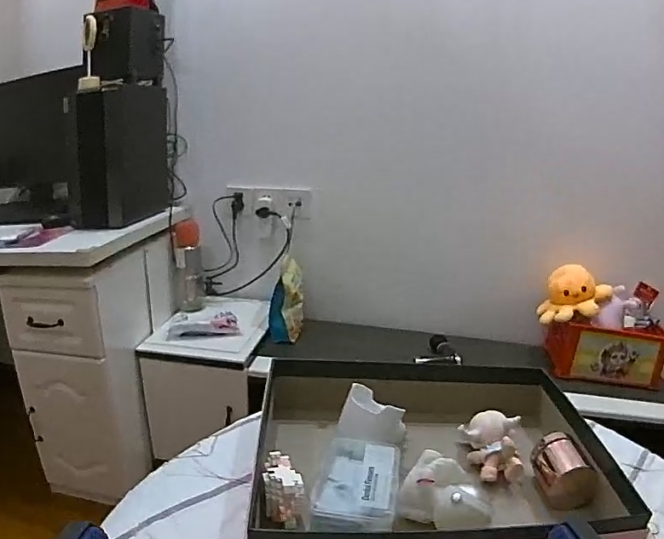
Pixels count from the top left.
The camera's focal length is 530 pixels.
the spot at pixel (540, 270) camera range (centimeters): 143.7
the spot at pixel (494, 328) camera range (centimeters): 149.9
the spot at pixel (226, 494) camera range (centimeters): 37.8
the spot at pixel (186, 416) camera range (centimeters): 130.0
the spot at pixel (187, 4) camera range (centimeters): 139.5
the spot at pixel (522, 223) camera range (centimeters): 141.7
